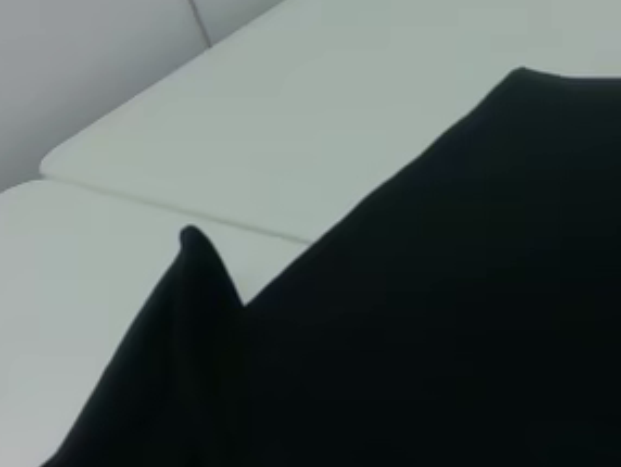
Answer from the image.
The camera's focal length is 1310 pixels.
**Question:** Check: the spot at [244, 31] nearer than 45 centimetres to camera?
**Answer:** no

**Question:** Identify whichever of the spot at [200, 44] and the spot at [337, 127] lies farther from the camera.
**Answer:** the spot at [200, 44]

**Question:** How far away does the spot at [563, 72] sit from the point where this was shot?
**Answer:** 68.6 centimetres

